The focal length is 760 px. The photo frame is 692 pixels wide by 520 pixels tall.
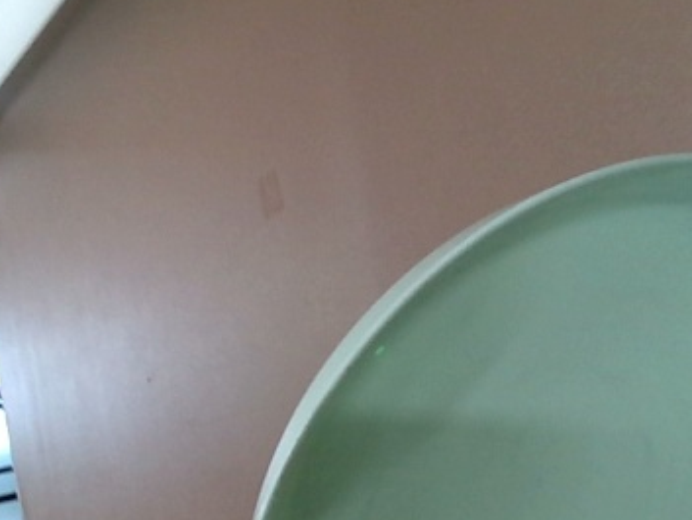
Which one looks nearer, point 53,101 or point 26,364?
point 53,101

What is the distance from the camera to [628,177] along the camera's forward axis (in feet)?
0.492

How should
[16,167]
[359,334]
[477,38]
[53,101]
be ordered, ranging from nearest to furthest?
[359,334] → [477,38] → [53,101] → [16,167]

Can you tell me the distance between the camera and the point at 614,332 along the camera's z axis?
175mm

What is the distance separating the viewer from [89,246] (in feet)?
2.502

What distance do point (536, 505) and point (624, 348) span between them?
0.044m

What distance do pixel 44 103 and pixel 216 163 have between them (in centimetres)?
35.9

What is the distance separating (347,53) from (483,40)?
0.326 ft

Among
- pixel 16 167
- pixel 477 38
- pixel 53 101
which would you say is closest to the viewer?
pixel 477 38

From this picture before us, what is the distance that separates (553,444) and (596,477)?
17 millimetres

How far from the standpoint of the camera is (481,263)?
15.5 cm

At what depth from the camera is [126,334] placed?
706 mm

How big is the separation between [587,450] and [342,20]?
0.346m

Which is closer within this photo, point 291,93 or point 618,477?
point 618,477

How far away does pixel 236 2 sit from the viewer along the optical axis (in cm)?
54.9

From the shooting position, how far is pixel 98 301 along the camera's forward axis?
74.9cm

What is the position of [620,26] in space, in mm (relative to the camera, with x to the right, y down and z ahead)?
(114, -97, 339)

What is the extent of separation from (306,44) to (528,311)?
364mm

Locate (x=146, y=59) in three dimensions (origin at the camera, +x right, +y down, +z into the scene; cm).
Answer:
(-17.0, -16.8, 65.3)

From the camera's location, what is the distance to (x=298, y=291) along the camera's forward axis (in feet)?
1.668

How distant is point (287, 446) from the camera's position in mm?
150

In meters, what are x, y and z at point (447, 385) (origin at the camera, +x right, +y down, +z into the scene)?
(0.022, 0.028, 0.166)
